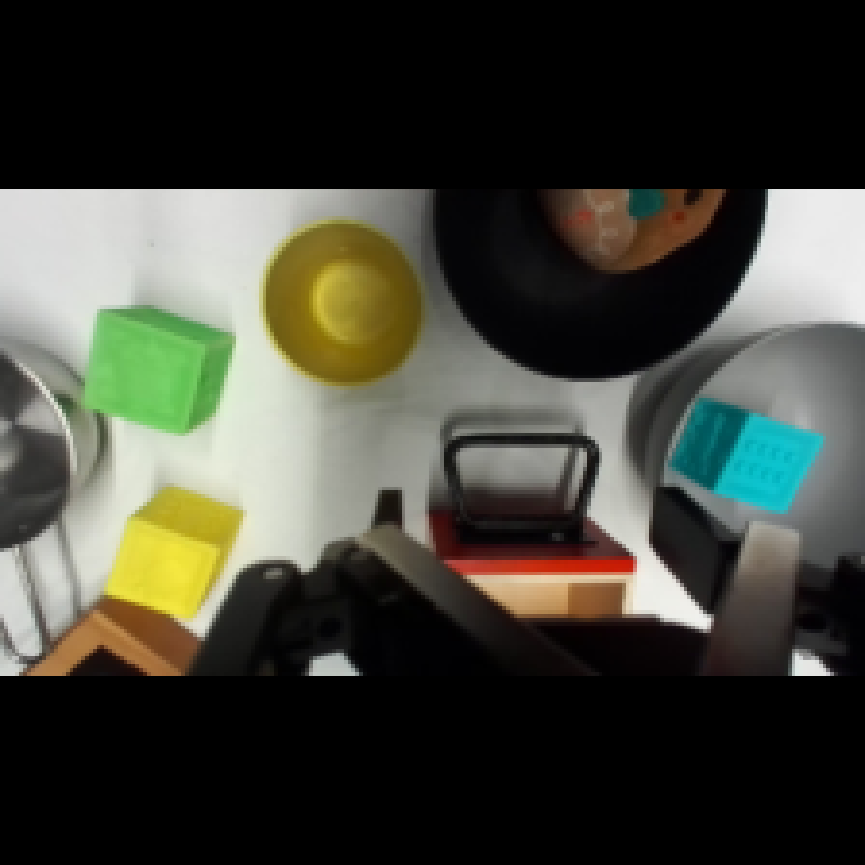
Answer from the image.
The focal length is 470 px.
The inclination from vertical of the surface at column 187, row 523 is 1°.
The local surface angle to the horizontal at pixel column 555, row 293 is 3°.
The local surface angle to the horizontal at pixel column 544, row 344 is 63°.
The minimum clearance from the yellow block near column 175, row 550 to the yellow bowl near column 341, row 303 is 5.0 inches.
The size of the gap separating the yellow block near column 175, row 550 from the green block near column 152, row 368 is 2.1 inches.
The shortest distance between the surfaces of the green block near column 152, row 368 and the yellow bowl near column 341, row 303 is 1.7 inches.
